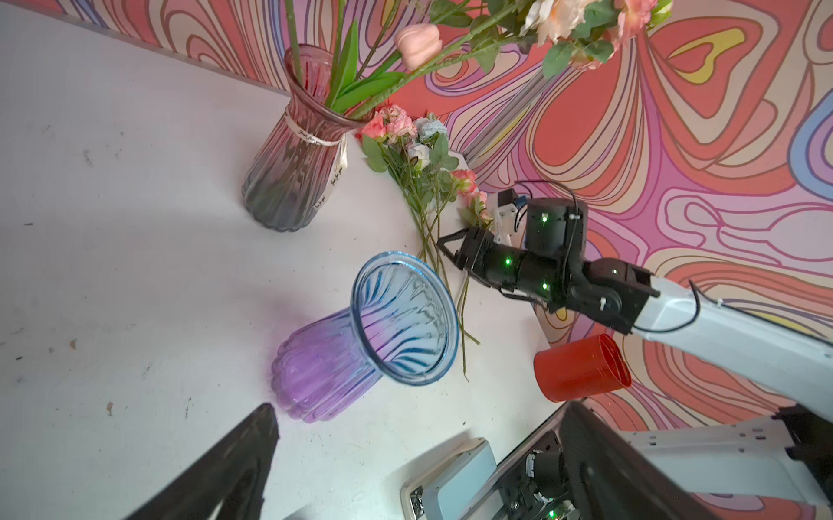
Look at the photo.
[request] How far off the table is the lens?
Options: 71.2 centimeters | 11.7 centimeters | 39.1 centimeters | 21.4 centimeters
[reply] 39.1 centimeters
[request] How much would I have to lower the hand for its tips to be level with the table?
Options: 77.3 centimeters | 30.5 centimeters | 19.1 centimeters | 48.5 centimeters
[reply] 30.5 centimeters
